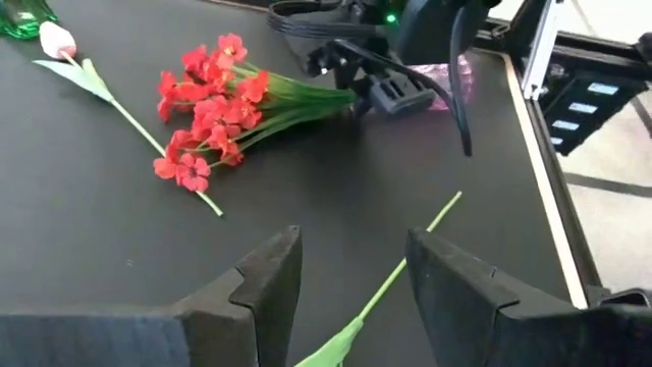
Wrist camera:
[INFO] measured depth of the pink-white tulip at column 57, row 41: 38.9 cm
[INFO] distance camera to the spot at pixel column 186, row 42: 44.7 cm
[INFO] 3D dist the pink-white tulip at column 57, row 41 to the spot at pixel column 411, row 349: 51.0 cm
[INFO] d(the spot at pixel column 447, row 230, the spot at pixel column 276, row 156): 19.5 cm
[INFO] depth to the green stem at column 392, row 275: 29.8 cm
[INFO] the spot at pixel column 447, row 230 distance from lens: 33.3 cm
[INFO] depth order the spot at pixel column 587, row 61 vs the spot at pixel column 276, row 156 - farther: The spot at pixel column 587, row 61
